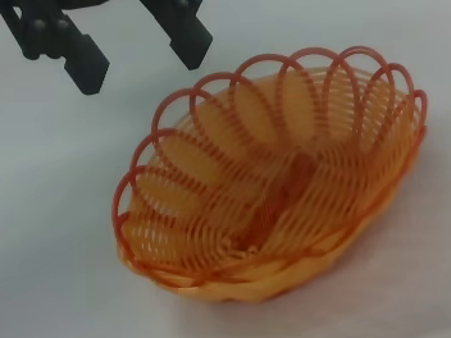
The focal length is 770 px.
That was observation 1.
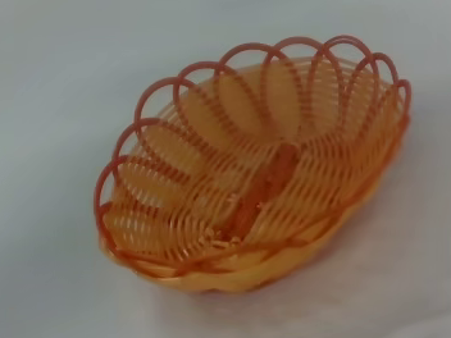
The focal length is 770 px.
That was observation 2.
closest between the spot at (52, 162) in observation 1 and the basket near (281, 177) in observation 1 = The basket near (281, 177) in observation 1
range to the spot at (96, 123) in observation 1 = 20.4 in
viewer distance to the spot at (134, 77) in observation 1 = 22.1 in
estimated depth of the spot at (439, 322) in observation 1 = 13.2 in
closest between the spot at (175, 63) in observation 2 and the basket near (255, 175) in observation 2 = The basket near (255, 175) in observation 2
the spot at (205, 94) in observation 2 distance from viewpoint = 17.6 in
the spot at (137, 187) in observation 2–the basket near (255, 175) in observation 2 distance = 2.5 in
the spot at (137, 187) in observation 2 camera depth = 16.0 in
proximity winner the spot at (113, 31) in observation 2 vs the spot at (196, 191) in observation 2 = The spot at (196, 191) in observation 2
